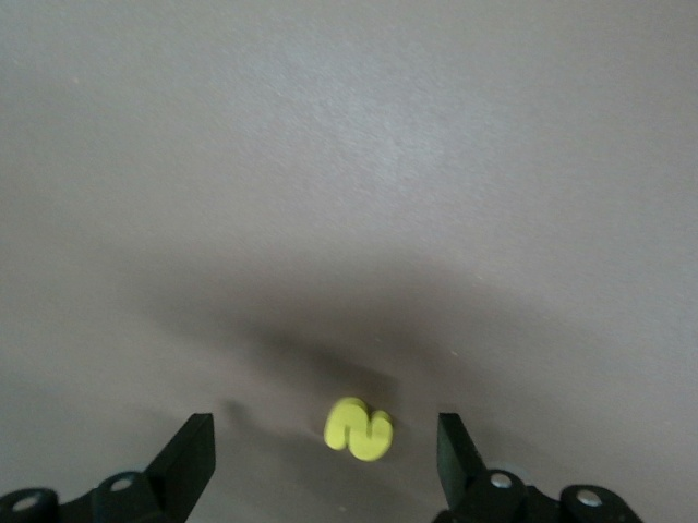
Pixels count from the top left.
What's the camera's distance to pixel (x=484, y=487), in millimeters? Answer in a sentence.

The estimated depth of pixel (x=484, y=487) from the camera is 104 mm.

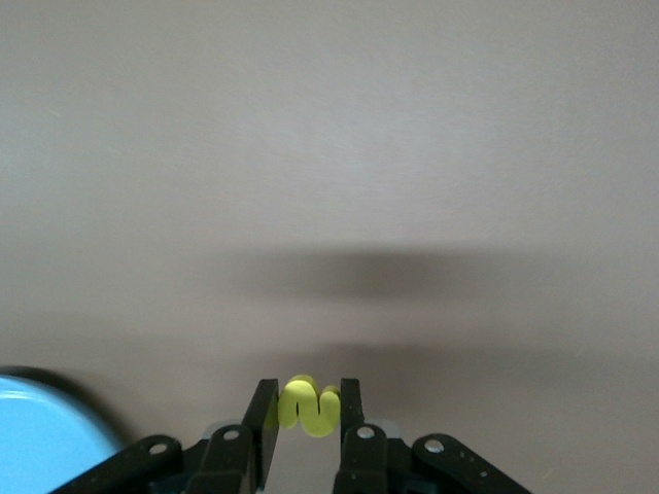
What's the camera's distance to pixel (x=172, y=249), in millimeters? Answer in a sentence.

The estimated depth of pixel (x=172, y=249) from the camera is 255 mm.

